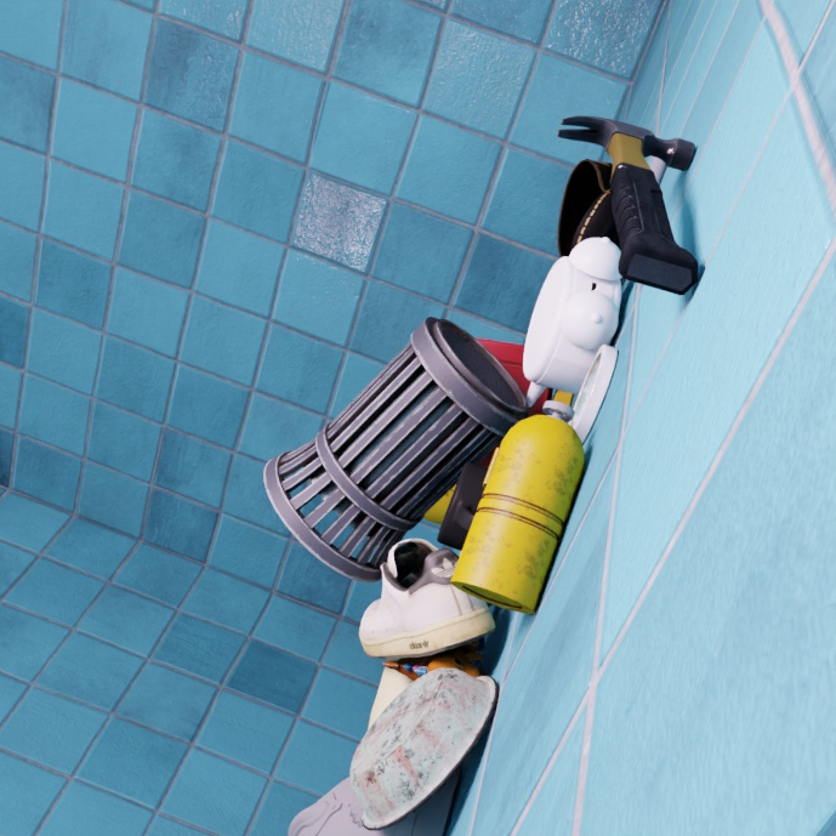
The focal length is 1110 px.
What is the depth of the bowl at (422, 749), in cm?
90.7
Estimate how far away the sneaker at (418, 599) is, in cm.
106.2
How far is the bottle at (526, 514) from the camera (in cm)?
87.9
